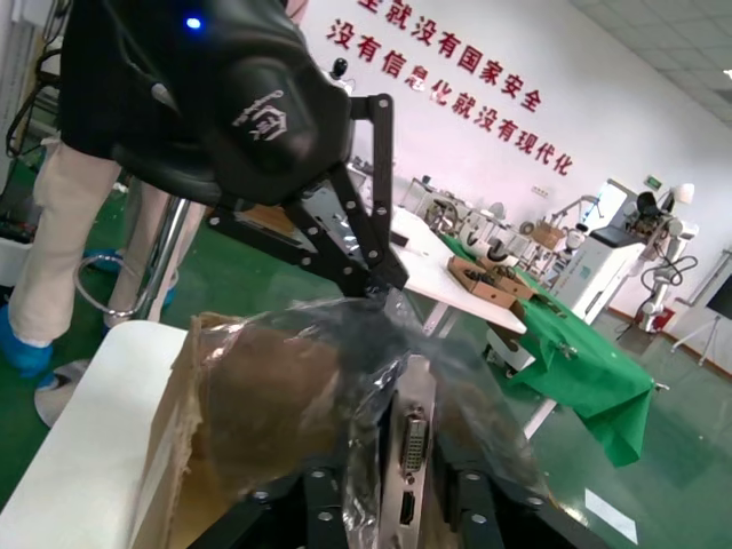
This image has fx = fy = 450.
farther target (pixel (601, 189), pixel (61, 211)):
Pixel (601, 189).
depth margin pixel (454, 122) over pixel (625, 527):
435 cm.
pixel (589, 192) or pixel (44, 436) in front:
Pixel (44, 436).
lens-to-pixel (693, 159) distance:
714 cm.
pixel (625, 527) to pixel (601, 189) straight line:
623 cm.
